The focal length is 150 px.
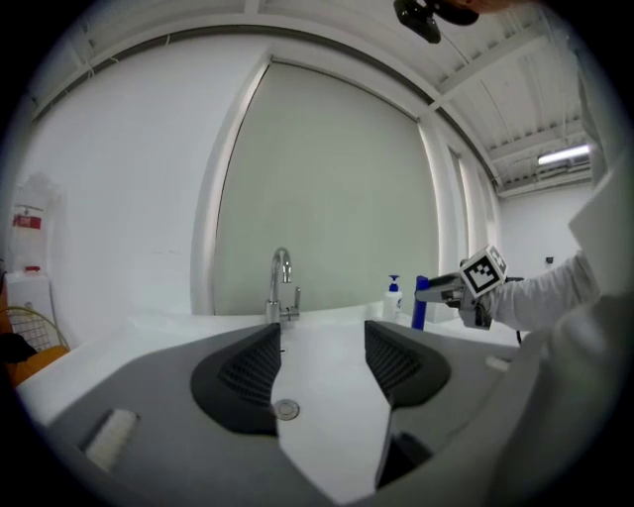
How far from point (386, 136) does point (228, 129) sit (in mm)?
1101

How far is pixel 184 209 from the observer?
359 millimetres

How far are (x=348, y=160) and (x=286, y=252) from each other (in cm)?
74.2

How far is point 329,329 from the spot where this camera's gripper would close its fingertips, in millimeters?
412

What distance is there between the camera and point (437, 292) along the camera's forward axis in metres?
0.255

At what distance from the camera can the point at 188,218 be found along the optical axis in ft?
1.195

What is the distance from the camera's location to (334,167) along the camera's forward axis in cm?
74.6

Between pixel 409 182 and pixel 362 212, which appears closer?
pixel 362 212

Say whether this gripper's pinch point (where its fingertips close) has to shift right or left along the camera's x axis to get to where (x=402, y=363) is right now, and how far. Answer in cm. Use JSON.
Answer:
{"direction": "right", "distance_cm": 3.0}

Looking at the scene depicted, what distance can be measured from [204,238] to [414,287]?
121.9 cm

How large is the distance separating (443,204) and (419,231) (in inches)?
17.00

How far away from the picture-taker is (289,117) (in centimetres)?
66.6

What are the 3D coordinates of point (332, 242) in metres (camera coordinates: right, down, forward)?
(0.058, -0.046, 0.716)

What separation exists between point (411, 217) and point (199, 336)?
1.275m

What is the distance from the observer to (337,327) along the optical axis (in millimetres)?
480

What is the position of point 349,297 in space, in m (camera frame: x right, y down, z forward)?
(0.147, 0.236, 0.734)

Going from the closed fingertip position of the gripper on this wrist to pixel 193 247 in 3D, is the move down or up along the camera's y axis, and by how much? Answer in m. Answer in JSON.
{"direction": "up", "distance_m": 0.067}

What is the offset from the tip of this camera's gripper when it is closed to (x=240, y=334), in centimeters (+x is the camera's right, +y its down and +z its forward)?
(-5.1, -0.9, -4.2)

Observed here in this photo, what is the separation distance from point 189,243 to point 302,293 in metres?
0.474

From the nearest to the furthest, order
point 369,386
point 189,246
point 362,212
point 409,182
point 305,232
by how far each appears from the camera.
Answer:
1. point 369,386
2. point 189,246
3. point 305,232
4. point 362,212
5. point 409,182

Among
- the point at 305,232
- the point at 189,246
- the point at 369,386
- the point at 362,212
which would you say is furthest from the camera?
the point at 362,212

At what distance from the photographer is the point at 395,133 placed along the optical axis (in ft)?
3.272

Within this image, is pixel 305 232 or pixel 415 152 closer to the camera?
pixel 305 232

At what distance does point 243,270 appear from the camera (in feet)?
1.849

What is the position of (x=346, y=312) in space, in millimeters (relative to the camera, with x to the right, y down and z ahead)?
(98, 232, 539)

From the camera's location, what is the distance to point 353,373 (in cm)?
33.8
